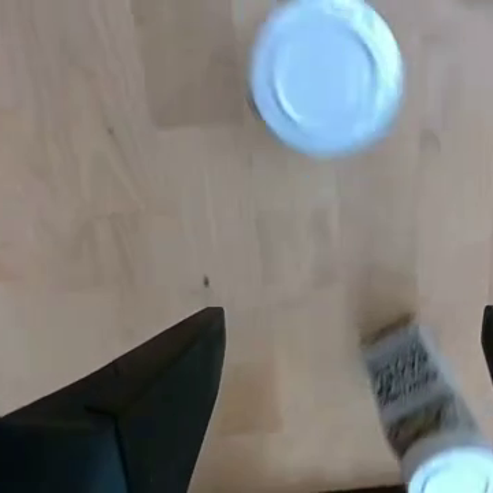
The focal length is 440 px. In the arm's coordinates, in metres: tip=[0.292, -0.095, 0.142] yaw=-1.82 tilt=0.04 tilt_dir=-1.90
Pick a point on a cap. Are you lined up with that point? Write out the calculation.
Cap: at (326, 76)
Going straight down, the gripper lands at: (320, 187)
Error right in the picture ≈ -0.005 m
Error up in the picture ≈ 0.057 m
Picture right, in the arm's axes = (cos(yaw), sin(yaw)) = (cos(-1.82), sin(-1.82)) = (-0.247, -0.969)
Picture up, in the arm's axes = (-sin(yaw), cos(yaw)) = (0.969, -0.247)
Move = error right * picture right + error up * picture up = -0.005 * (-0.247, -0.969) + 0.057 * (0.969, -0.247) = (0.056, -0.009) m
Goal = tip + move = (0.292, -0.095) + (0.056, -0.009) = (0.348, -0.104) m
Distance to move = sqrt(0.056^2 + (-0.009)^2) = 0.057 m
Lined up (within 0.02 m)? 0.057 >= 0.02, so no
